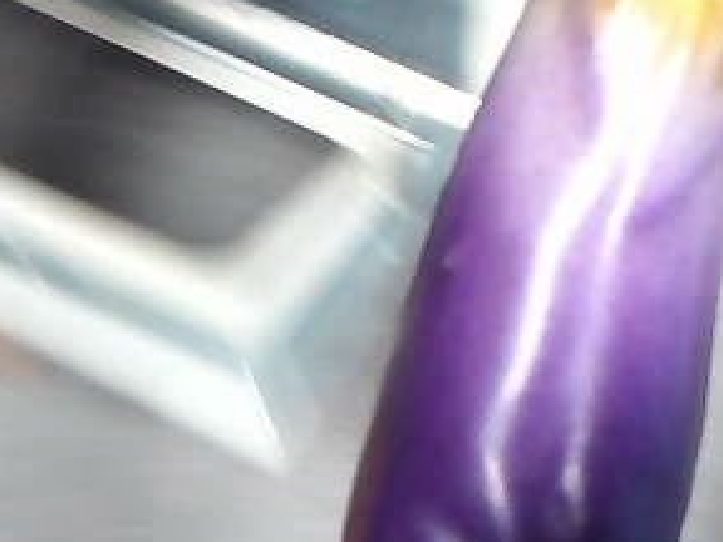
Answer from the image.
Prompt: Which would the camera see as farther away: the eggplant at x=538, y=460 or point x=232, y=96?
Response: Point x=232, y=96 is further.

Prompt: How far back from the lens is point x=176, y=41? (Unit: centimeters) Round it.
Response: 45 cm or so.

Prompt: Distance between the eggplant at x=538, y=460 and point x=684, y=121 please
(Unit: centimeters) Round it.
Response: I'd say 3 cm.

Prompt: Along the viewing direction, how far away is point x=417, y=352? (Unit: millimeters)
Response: I'd say 105 mm.

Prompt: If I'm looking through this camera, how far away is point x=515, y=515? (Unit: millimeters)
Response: Around 95 mm.

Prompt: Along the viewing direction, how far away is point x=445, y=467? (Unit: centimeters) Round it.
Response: 10 cm or so.

